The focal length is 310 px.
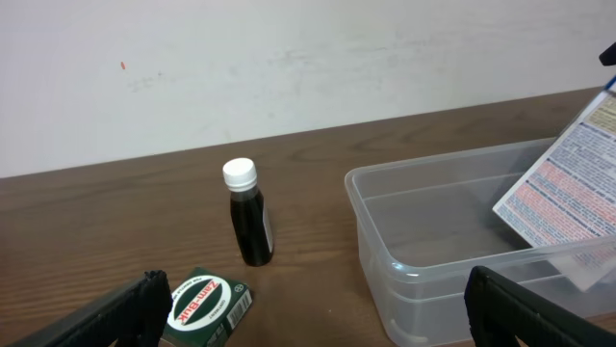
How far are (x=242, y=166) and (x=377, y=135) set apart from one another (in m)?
0.352

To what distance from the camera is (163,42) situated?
513 millimetres

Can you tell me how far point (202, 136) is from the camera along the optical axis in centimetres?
60.1

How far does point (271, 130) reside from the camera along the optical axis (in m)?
0.618

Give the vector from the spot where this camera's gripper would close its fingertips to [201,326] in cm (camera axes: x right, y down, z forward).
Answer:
(-9.0, 9.3, 16.5)

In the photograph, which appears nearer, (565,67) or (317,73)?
(317,73)

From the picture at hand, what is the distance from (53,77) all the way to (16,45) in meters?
0.058

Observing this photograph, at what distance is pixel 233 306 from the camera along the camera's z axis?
276mm

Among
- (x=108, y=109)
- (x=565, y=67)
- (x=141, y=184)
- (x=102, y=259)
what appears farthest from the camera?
(x=565, y=67)

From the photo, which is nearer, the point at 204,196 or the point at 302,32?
the point at 204,196

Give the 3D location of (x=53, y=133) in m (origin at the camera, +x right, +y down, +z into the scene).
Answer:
(-0.459, -0.073, 0.552)

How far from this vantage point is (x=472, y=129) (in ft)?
1.902

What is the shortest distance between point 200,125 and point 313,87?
225 mm

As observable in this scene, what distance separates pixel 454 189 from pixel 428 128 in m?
0.299

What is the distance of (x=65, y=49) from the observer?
494 millimetres

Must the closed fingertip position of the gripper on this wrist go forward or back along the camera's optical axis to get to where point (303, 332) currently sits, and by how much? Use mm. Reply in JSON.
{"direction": "forward", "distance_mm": 180}

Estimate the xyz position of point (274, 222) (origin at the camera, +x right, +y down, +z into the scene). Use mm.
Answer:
(-46, 61, 404)

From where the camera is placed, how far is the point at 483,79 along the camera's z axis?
63.1 centimetres

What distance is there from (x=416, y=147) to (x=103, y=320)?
526 millimetres

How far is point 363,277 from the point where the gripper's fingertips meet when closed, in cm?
24.3

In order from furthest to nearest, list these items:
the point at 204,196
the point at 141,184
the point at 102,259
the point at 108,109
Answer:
the point at 108,109 > the point at 141,184 > the point at 204,196 > the point at 102,259

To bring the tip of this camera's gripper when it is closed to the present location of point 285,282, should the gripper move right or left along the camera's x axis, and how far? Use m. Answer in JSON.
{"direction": "left", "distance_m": 0.025}

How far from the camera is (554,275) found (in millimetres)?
222

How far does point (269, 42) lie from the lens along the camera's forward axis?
0.540 meters

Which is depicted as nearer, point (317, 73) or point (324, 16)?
point (324, 16)

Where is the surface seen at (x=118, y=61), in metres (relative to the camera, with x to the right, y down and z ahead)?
(-0.318, -0.188, 0.515)

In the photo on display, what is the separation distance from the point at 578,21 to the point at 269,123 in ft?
2.070
